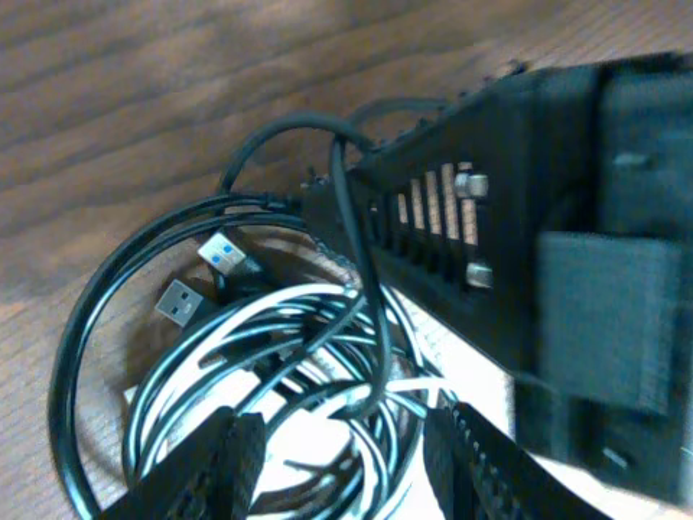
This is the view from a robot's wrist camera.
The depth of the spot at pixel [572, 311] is 2.7 inches.
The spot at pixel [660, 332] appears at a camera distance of 2.4 inches.
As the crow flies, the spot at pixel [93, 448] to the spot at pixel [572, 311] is 6.3 inches.
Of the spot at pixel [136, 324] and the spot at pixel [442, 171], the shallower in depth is the spot at pixel [442, 171].
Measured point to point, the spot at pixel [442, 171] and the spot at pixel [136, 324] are 4.6 inches apart.
